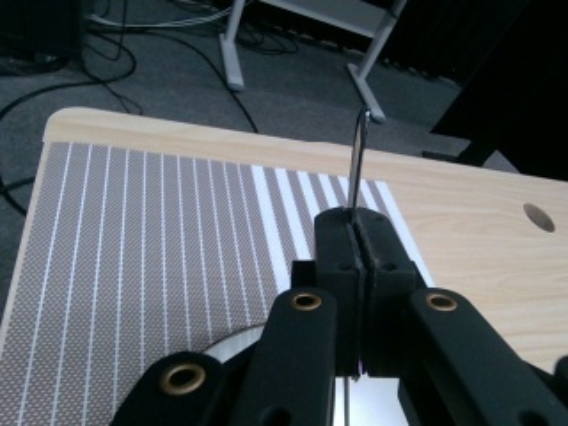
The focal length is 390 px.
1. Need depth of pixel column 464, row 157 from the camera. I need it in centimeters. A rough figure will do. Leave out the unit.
172
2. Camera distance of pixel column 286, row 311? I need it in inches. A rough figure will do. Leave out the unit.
3
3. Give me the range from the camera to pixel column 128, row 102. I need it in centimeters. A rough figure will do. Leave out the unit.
138
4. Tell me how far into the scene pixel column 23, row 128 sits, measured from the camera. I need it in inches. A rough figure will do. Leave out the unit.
45
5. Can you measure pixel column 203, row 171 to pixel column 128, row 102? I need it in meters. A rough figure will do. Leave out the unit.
1.20
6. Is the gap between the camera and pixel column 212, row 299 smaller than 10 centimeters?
nope
